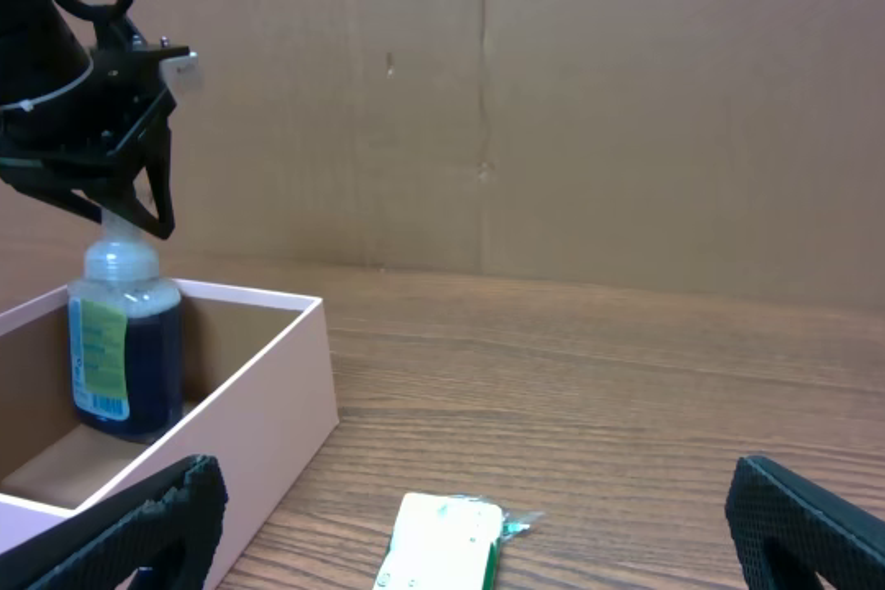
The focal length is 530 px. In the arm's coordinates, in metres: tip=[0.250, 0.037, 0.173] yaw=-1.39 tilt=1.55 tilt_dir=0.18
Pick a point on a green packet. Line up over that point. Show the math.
Green packet: at (453, 530)
Spot straight below the gripper: below the picture
Error right in the picture: about -0.006 m
Error up in the picture: about 0.127 m
Picture right, in the arm's axes = (cos(yaw), sin(yaw)) = (cos(-1.39), sin(-1.39)) = (0.180, -0.984)
Picture up, in the arm's axes = (-sin(yaw), cos(yaw)) = (0.984, 0.180)
Move = error right * picture right + error up * picture up = -0.006 * (0.180, -0.984) + 0.127 * (0.984, 0.180) = (0.124, 0.029) m
Goal = tip + move = (0.250, 0.037) + (0.124, 0.029) = (0.374, 0.066) m
Length of the move = sqrt(0.124^2 + 0.029^2) = 0.127 m
Lined up before the move (within 0.02 m)? 0.127 >= 0.02, so no
